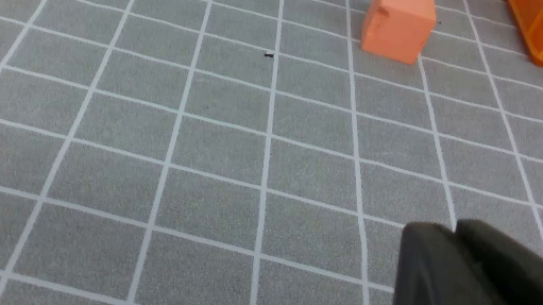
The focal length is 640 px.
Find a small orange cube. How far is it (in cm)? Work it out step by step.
Location: (400, 20)
Opposite edges: (368, 11), (429, 32)
Span in pixels = √((429 − 368)² + (32 − 11)²) = 65 px
Real span ≈ 4.2 cm
Depth = focal length × real span ÷ span in pixels = 640 × 4.2 ÷ 65 = 41.4 cm
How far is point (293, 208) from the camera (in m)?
0.313
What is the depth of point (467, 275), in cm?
9.0
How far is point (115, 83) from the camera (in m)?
0.356
